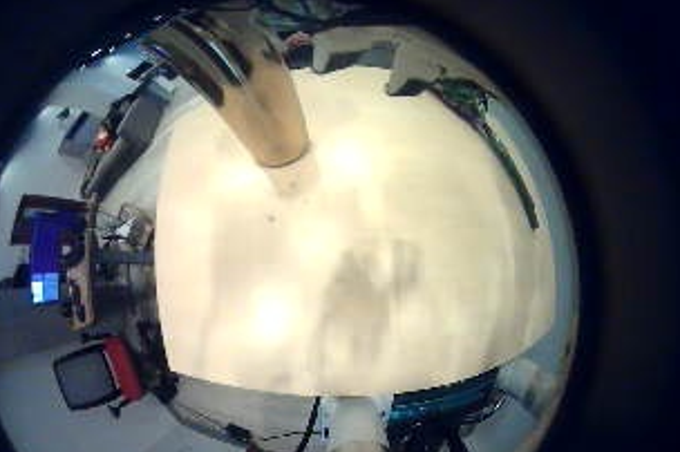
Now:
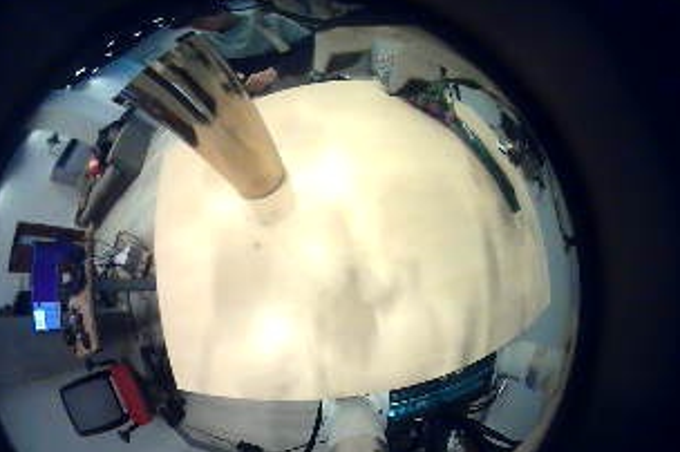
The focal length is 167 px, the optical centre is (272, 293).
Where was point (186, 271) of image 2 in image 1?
[189, 243]
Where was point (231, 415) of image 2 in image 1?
[222, 396]
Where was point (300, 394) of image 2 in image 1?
[300, 388]
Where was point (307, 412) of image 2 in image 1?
[302, 400]
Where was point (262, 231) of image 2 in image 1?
[278, 203]
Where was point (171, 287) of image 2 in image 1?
[171, 259]
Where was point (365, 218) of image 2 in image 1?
[390, 204]
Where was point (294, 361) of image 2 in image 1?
[297, 349]
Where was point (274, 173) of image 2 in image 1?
[296, 144]
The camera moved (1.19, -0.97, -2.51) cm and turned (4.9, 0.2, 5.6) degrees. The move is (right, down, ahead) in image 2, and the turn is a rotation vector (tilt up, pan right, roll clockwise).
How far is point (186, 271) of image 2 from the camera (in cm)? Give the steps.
Same point in image 1: (189, 243)
Lens distortion: too large to triangulate
Estimated depth: about 34.9 cm
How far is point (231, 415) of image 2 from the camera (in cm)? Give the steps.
Same point in image 1: (222, 396)
Lens distortion: too large to triangulate
Estimated depth: about 119.4 cm
